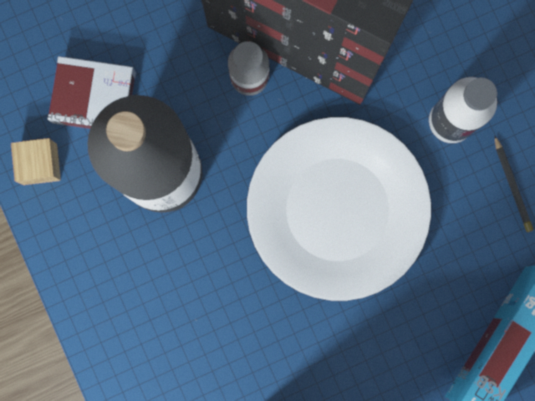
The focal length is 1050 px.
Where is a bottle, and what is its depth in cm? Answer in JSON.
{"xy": [463, 109], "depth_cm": 103.6}
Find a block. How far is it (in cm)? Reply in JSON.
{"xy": [35, 161], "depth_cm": 112.5}
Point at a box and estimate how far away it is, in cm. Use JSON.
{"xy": [87, 90], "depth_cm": 114.3}
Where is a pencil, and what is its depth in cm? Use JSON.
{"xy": [513, 186], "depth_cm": 115.6}
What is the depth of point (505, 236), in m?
1.159
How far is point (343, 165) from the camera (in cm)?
116.2
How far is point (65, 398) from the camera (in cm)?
175.5
